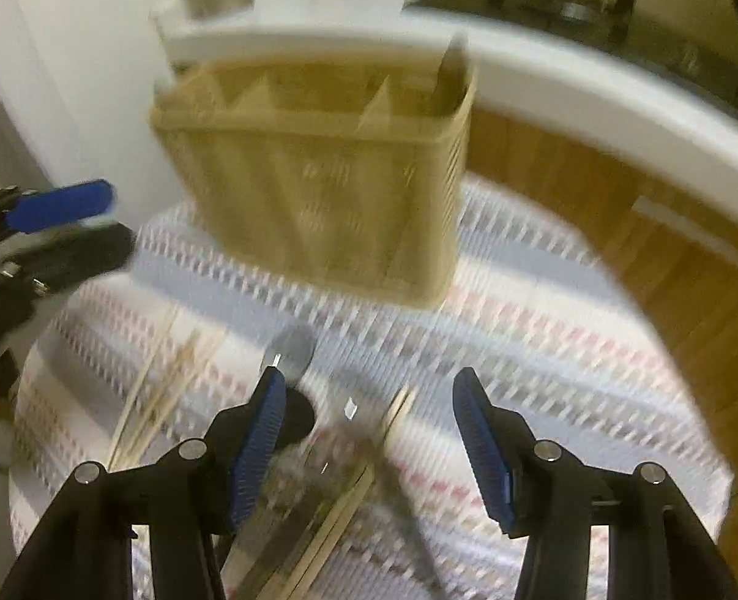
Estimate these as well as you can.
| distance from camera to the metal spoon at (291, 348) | 0.253 m |
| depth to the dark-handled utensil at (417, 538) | 0.183 m |
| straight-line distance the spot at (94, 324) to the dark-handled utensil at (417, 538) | 0.322 m |
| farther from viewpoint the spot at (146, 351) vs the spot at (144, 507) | the spot at (146, 351) |
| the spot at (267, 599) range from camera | 0.168 m |
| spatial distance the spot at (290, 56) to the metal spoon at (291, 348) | 0.191 m |
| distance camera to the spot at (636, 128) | 0.219 m |
